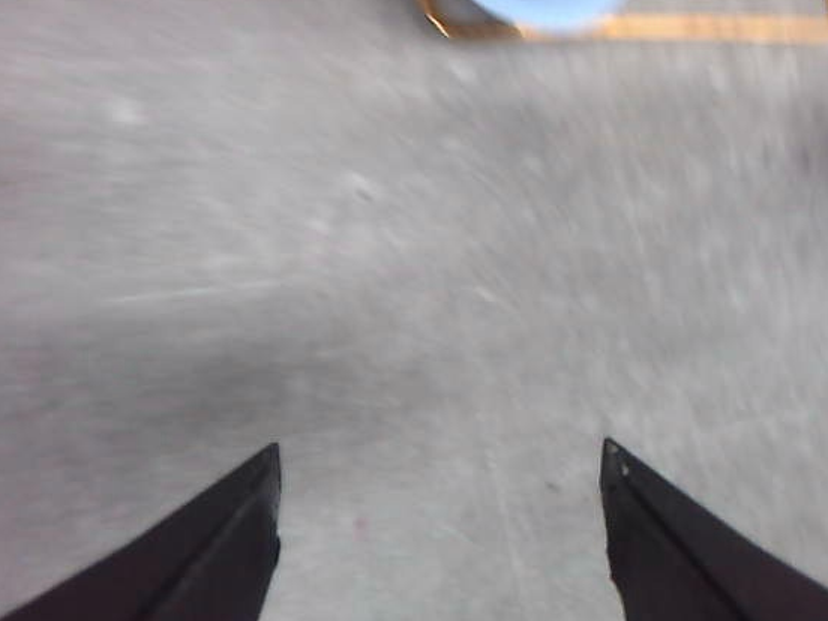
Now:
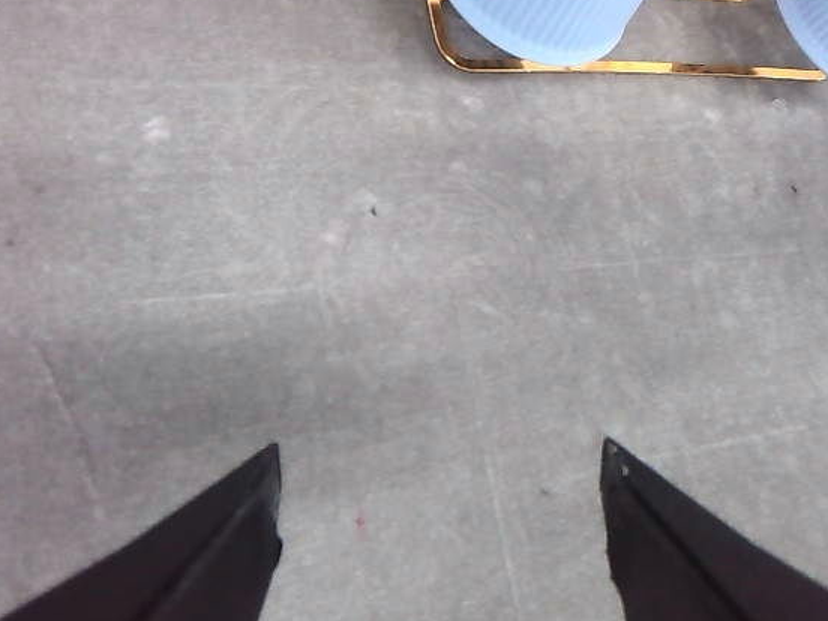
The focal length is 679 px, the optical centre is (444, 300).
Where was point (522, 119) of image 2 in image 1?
[519, 89]
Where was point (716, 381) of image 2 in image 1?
[726, 362]
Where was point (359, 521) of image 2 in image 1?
[359, 522]
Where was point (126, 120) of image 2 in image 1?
[94, 104]
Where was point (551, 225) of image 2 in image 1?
[551, 203]
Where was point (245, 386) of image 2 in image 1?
[233, 386]
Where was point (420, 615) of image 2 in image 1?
[425, 618]
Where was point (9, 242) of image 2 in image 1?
out of view
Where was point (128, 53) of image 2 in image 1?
[92, 30]
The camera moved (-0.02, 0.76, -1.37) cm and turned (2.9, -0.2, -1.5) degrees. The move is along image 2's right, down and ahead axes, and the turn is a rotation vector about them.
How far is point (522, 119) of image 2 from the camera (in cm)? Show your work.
Same point in image 1: (519, 89)
Lens distortion: small
With the camera's turn undone = (519, 89) rotated by (-2.9, 0.2, 1.5) degrees = (525, 128)
Disparity in y = 128 - 119 = 9 px, too small to triangulate
Depth ≈ 30.0 cm
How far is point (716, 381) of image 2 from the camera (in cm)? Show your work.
Same point in image 1: (726, 362)
Lens distortion: small
With the camera's turn undone = (726, 362) rotated by (-2.9, 0.2, 1.5) degrees = (728, 404)
Disparity in y = 404 - 381 = 23 px
Pixels from centre = 404 - 300 = 104 px
Depth = (focal length · move down - pixels from centre · move ahead) / disparity = (679 · 0.76 - 104 · (-1.37)) / 23 = (516.04 - (-142.48)) / 23 = 658.52 / 23 = 28.6 cm
